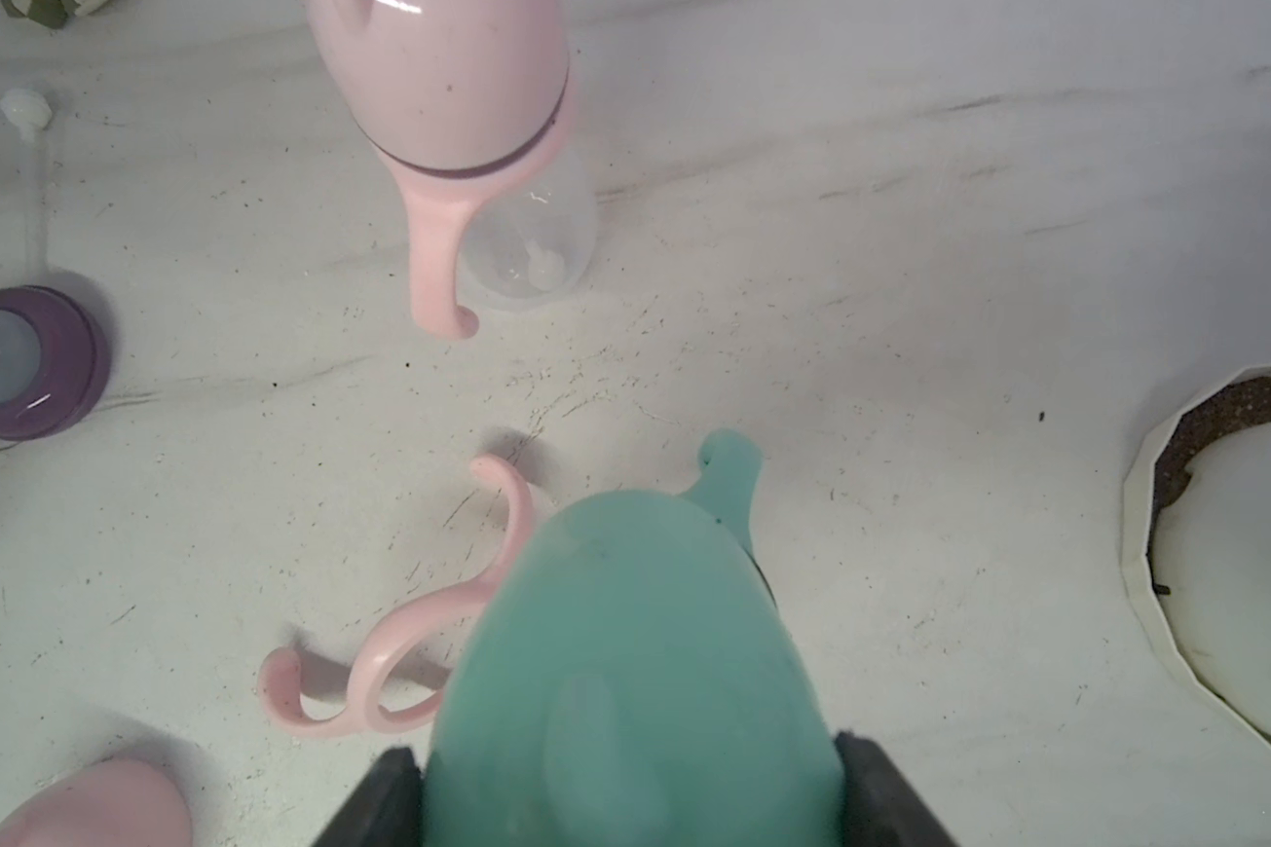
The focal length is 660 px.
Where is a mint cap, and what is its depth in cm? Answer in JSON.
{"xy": [615, 605], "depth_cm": 9.5}
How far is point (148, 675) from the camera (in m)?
0.294
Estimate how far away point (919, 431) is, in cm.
31.5
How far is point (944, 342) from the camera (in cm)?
32.3
